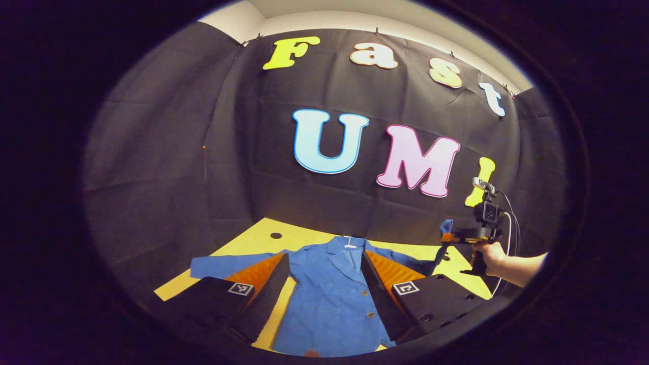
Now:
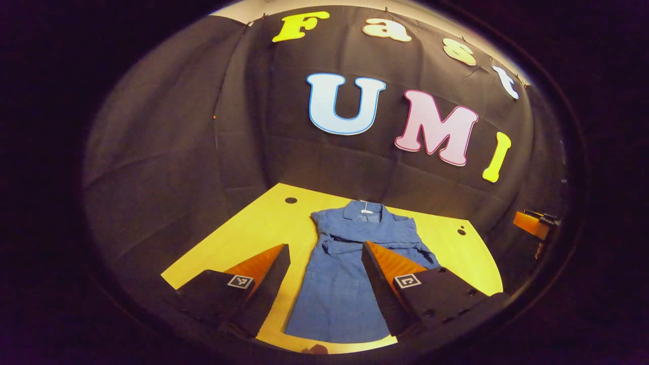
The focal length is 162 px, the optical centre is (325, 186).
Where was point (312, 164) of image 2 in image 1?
[296, 201]
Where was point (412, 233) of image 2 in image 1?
hidden
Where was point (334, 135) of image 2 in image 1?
[318, 174]
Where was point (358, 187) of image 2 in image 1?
[341, 224]
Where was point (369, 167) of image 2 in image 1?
[352, 203]
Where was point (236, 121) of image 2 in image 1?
[225, 154]
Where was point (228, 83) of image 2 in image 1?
[221, 113]
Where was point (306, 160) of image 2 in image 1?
[291, 197]
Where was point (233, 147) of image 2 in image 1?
[221, 179]
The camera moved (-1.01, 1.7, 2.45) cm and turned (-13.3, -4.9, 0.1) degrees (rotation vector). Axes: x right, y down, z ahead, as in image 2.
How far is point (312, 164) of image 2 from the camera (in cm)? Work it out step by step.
In image 1: (296, 201)
Lens distortion: small
With the camera's turn undone = (296, 201) rotated by (13.3, 4.9, -0.1) degrees = (310, 163)
Disparity in x = 310 - 312 = -2 px, too small to triangulate
Depth by eye ≈ 77.3 cm
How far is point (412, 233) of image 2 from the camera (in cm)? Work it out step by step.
In image 1: hidden, so can't triangulate
Depth by eye ≈ 49.0 cm
